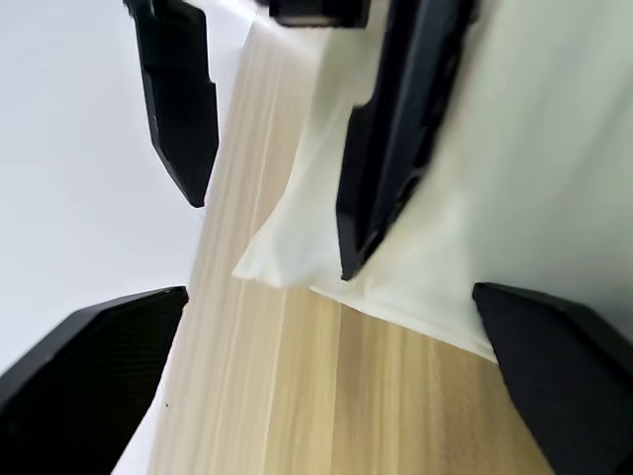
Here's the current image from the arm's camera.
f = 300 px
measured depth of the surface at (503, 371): 78 mm.
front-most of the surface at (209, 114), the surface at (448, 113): The surface at (448, 113).
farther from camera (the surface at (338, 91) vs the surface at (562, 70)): The surface at (338, 91).
